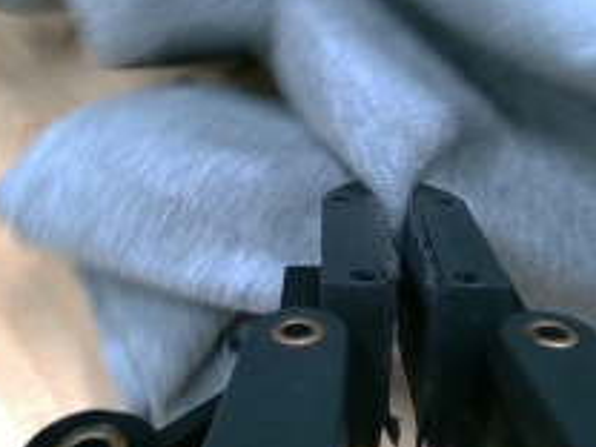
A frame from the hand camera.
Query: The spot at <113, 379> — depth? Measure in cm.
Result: 14.6 cm.
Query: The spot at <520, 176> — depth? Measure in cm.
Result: 12.3 cm.
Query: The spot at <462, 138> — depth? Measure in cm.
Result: 12.1 cm.
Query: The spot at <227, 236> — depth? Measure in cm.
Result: 11.5 cm.
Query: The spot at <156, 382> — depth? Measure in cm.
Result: 12.7 cm.
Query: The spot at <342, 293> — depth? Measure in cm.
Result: 7.9 cm.
